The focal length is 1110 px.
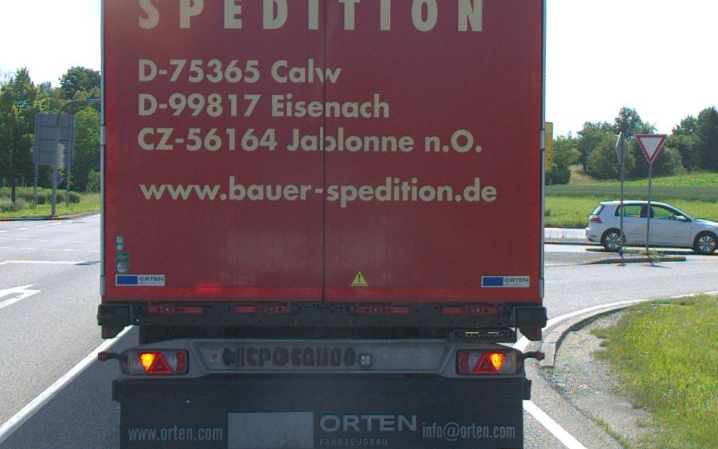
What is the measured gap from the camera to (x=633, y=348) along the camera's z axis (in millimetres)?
11963

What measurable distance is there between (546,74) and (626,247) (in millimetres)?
24338

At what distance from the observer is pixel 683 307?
1648 cm

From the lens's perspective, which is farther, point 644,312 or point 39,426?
point 644,312

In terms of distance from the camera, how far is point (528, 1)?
633 cm

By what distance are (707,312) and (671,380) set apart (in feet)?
23.7

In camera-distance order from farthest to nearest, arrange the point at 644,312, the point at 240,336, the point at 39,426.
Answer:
the point at 644,312 > the point at 39,426 > the point at 240,336

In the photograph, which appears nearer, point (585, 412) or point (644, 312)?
point (585, 412)

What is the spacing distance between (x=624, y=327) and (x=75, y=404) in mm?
7932

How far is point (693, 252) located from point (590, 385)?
24005 mm

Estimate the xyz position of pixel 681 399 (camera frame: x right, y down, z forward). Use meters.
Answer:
(2.51, 1.30, 8.75)

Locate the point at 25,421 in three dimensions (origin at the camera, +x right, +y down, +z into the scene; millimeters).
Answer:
(-2263, 1273, 7491)

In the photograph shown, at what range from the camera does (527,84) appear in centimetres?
635

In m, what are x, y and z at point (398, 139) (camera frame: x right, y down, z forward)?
(0.23, -0.47, 6.41)

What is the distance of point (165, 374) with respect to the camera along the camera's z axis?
252 inches

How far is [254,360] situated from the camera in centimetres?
647

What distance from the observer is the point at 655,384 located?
962 centimetres

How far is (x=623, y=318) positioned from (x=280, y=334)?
25.1ft

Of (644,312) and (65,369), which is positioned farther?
(644,312)

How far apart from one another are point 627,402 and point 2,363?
5.53 m

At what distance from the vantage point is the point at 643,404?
29.5ft

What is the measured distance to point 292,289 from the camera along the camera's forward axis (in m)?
6.31

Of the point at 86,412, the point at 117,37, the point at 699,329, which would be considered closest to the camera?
the point at 117,37
